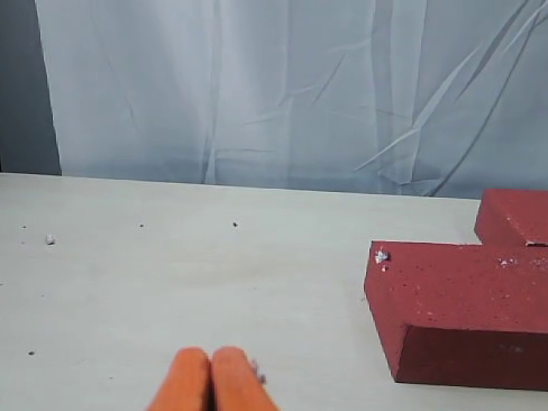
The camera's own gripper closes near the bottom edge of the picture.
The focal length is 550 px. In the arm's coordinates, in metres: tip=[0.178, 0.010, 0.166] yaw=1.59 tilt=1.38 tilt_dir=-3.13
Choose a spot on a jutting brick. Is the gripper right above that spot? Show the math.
Jutting brick: pixel (475, 310)
Going straight down, the gripper lands: below the image
Error right in the image: about 0.194 m
Error up in the image: about 0.219 m
Image right, in the arm's axes = (cos(yaw), sin(yaw)) = (cos(1.59), sin(1.59)) = (-0.019, 1.000)
Image up, in the arm's axes = (-sin(yaw), cos(yaw)) = (-1.000, -0.019)
Move = error right * image right + error up * image up = 0.194 * (-0.019, 1.000) + 0.219 * (-1.000, -0.019) = (-0.223, 0.190) m
Goal = tip + move = (0.178, 0.010) + (-0.223, 0.190) = (-0.045, 0.200) m
Length of the move = sqrt((-0.223)^2 + 0.190^2) = 0.293 m
Lined up (within 0.02 m)? 0.293 >= 0.02, so no
